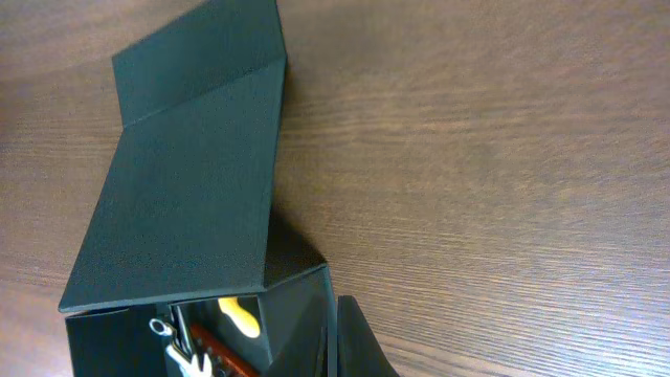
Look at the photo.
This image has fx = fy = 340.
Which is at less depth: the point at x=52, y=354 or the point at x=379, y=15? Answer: The point at x=379, y=15
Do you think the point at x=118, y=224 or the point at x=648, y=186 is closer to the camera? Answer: The point at x=648, y=186
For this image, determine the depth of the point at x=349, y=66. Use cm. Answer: ~25.1 cm
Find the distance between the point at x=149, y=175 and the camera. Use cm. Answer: ~28.6 cm
